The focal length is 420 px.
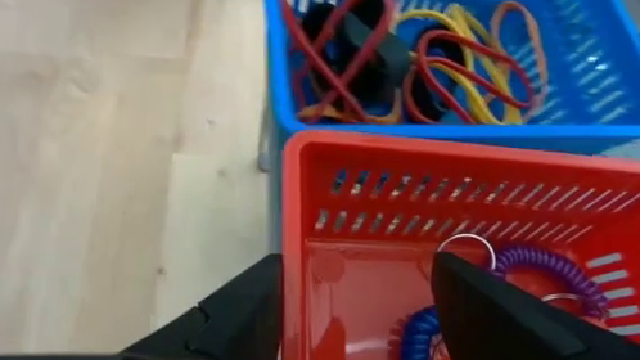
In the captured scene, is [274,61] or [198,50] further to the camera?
[198,50]

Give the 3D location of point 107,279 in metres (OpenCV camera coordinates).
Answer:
(-0.139, 0.065, 0.268)

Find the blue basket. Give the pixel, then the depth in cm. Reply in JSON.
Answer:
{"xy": [468, 54], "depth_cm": 19.4}

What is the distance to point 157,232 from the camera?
0.289 m

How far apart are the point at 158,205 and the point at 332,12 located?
19.6 cm

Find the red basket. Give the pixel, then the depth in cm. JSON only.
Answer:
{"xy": [483, 210], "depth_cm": 15.2}

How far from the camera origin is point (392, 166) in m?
0.127

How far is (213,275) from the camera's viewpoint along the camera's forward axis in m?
0.283

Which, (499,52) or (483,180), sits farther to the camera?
(499,52)

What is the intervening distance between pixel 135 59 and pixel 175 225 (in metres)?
0.154

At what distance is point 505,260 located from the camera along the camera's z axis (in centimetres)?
17.1

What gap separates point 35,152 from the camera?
297 mm

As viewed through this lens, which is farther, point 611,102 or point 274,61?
point 611,102

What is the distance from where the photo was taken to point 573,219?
0.530ft

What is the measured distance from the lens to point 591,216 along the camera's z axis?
0.160 metres

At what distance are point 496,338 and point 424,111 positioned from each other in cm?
12.4

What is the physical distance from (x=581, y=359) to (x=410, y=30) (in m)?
0.173

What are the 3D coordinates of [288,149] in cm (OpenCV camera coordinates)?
(-0.9, -0.8, 11.4)

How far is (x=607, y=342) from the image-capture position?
0.060 metres
